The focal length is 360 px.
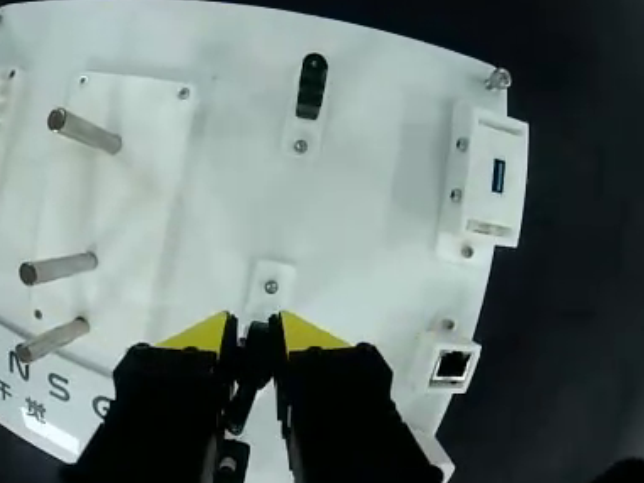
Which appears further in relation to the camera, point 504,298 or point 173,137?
point 504,298

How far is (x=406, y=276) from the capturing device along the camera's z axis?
0.455ft

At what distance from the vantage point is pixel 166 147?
0.12m

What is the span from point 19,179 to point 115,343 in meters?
0.09

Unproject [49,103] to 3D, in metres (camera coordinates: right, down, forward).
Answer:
(-0.123, -0.060, 0.119)

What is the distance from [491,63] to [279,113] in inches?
4.13

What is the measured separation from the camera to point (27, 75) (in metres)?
0.12

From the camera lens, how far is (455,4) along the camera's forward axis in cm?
13.8

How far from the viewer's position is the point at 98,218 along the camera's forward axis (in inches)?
4.88

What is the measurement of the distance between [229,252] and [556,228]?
153 millimetres

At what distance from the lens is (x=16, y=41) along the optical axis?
0.11m

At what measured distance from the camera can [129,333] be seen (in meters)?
0.13

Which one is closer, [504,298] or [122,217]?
[122,217]

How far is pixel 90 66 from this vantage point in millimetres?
121

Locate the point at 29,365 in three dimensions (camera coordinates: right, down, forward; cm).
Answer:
(-14.0, 7.0, 12.7)

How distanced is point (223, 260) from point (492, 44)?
6.26 inches

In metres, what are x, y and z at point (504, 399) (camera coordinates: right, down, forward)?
(0.095, 0.083, 0.154)

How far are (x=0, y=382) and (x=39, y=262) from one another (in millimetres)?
117

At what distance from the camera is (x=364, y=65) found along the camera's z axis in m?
0.13

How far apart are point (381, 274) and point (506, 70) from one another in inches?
4.16
